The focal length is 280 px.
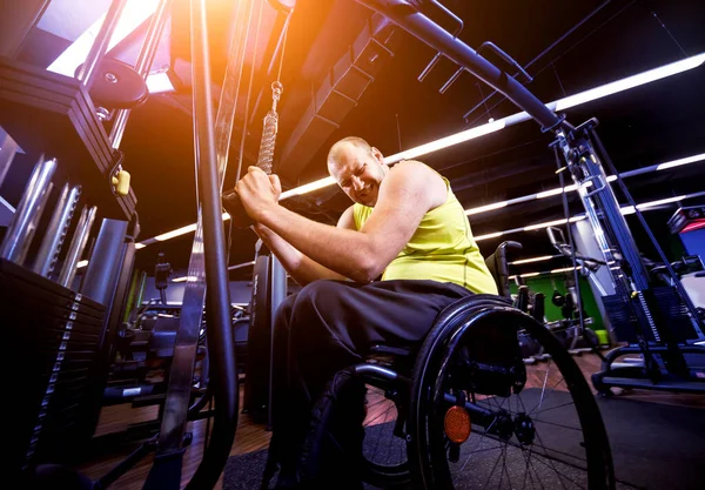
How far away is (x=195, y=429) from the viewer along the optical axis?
2207 mm

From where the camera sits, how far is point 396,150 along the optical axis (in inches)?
220

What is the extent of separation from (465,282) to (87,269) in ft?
5.98

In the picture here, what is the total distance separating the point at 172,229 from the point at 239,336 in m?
6.24

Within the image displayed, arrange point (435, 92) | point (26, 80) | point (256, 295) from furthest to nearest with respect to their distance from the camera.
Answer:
1. point (435, 92)
2. point (256, 295)
3. point (26, 80)

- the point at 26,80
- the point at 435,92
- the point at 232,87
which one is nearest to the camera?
the point at 26,80

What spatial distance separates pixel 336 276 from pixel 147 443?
0.98 m

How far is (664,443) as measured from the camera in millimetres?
1319

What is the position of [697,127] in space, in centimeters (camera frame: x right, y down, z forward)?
(635, -216, 521)

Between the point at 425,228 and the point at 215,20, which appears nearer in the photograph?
the point at 425,228

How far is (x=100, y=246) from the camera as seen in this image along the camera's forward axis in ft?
5.13

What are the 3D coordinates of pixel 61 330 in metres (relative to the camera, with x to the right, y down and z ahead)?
(-0.53, 0.16, 0.52)

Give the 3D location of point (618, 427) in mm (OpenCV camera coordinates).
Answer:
(1527, 1045, 1622)

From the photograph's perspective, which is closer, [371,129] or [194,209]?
[371,129]

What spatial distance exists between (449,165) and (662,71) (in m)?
3.02

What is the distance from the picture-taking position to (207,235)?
0.40m

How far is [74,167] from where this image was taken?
61 cm

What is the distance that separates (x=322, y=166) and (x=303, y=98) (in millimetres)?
1483

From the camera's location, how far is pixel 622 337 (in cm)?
257

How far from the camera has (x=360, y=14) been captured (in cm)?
342

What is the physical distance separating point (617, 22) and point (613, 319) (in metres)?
3.82

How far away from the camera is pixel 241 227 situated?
2.33 feet

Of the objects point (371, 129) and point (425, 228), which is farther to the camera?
point (371, 129)
